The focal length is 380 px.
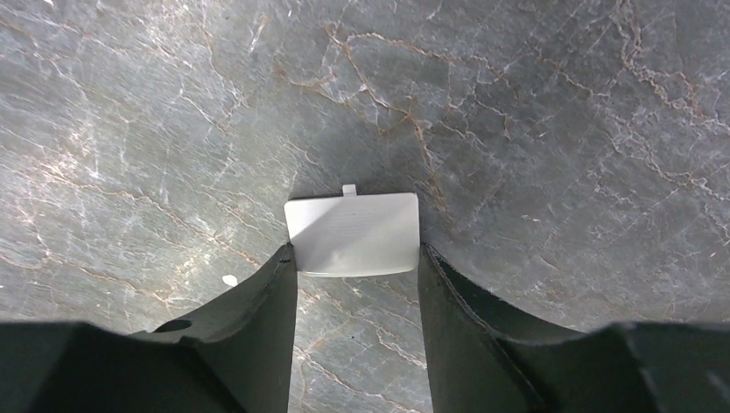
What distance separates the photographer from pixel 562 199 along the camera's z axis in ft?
0.451

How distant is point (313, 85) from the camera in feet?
0.392

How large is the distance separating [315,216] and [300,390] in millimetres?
119

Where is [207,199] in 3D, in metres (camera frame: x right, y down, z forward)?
(-0.060, -0.003, 0.143)

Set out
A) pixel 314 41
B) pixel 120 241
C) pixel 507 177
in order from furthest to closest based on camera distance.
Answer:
1. pixel 120 241
2. pixel 507 177
3. pixel 314 41

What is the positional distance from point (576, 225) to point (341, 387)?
0.143 metres

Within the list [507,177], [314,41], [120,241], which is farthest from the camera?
[120,241]

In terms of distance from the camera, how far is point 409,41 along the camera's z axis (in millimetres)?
112

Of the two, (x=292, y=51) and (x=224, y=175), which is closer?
(x=292, y=51)

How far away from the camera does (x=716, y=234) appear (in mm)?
143

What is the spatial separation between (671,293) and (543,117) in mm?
104

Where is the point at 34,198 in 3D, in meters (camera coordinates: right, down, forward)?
(-0.130, -0.003, 0.146)

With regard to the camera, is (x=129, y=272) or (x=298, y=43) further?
(x=129, y=272)

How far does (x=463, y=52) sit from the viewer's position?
0.370ft

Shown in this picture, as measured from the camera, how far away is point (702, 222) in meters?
0.140

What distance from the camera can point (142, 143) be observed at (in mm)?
132

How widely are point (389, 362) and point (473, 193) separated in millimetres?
102

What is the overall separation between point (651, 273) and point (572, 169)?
2.54 inches

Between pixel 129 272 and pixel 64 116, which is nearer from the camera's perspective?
pixel 64 116

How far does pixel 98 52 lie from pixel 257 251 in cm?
8.6

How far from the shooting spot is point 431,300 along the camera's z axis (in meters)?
0.112

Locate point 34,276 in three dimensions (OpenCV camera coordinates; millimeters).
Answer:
(-150, 32, 169)

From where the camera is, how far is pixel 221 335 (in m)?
0.064
